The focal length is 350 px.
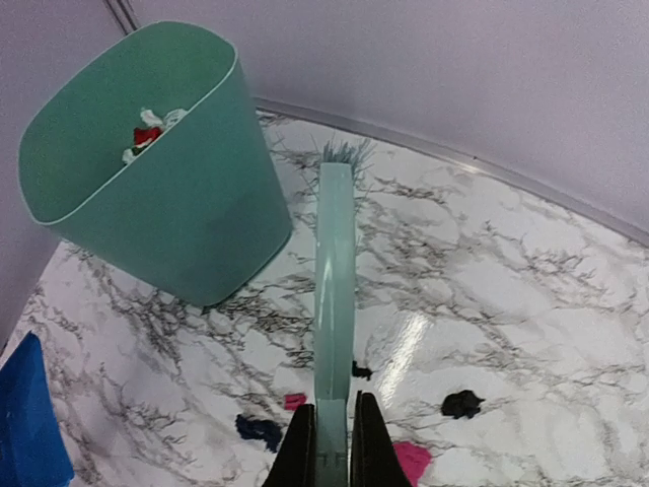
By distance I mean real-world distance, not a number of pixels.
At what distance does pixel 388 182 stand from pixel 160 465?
48.1cm

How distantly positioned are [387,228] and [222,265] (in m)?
0.210

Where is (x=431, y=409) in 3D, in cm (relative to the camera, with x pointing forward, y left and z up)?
(33.5, -12.5, -18.2)

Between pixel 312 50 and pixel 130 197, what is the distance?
0.359 meters

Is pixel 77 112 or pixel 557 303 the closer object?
pixel 77 112

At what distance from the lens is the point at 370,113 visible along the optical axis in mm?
512

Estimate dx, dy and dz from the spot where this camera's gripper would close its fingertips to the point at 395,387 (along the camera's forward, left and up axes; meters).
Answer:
(0.259, -0.086, -0.107)

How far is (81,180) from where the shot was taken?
13.11 inches

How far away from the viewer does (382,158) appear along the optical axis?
1.599 ft

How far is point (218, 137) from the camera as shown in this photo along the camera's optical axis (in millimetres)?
243

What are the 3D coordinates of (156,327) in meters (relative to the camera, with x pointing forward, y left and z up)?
(0.429, 0.215, -0.116)

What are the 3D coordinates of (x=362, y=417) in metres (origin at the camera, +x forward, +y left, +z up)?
(0.078, -0.011, -0.044)

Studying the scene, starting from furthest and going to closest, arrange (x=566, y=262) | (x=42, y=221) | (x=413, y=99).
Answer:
(x=413, y=99) → (x=566, y=262) → (x=42, y=221)

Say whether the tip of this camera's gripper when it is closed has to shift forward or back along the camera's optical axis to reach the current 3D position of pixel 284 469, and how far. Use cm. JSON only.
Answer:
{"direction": "back", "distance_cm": 3.0}

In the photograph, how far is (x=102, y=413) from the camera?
38.3 cm

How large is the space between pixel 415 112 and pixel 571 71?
231mm

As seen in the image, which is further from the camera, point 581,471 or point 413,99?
point 413,99

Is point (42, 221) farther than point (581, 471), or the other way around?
point (581, 471)

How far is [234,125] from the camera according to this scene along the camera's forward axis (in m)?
0.253

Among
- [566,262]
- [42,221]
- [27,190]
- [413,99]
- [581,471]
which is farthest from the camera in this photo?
[413,99]

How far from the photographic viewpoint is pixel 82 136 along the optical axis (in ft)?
1.066

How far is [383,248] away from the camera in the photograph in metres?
0.428

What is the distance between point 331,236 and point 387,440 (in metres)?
0.051

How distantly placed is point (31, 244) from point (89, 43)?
1.306 feet

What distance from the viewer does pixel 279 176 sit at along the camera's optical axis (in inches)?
19.82

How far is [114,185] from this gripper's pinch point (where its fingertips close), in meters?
0.188

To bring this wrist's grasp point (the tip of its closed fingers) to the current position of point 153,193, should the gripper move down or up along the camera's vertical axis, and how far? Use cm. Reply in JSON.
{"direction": "up", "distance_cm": 8.5}
